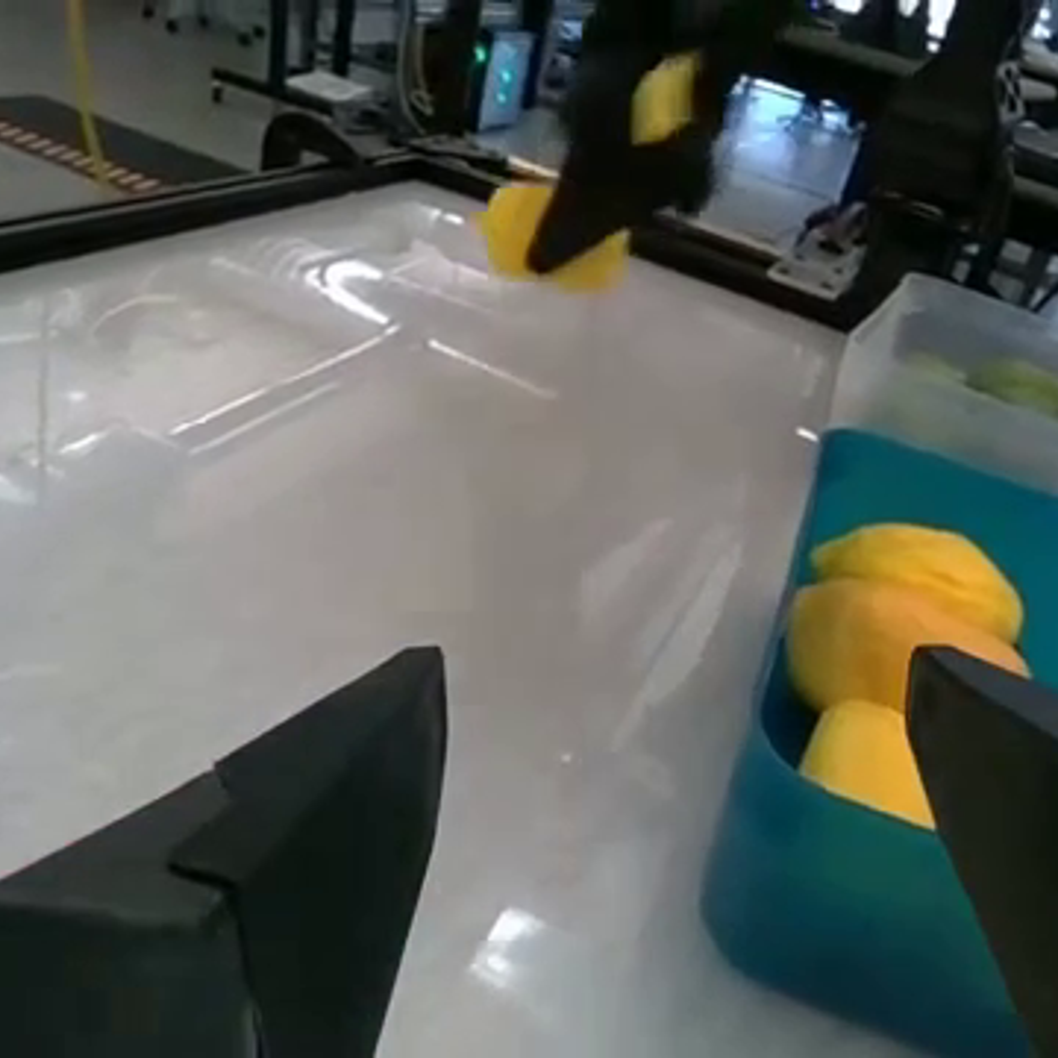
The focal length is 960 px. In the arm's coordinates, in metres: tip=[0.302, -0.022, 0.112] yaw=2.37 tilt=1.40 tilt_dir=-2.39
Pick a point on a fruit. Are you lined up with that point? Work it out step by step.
Fruit: at (515, 224)
Going straight down, the gripper lands: below the picture
Error right in the picture ≈ -0.037 m
Error up in the picture ≈ 0.355 m
Picture right, in the arm's axes = (cos(yaw), sin(yaw)) = (cos(2.37), sin(2.37)) = (-0.717, 0.697)
Picture up, in the arm's axes = (-sin(yaw), cos(yaw)) = (-0.697, -0.717)
Move = error right × picture right + error up × picture up = -0.037 × (-0.717, 0.697) + 0.355 × (-0.697, -0.717) = (-0.221, -0.280) m
New position = tip + move = (0.302, -0.022) + (-0.221, -0.280) = (0.081, -0.302) m
Length of the move = √((-0.221)² + (-0.280)²) = 0.357 m
Lined up (within 0.02 m)? 0.357 ≥ 0.02, so no
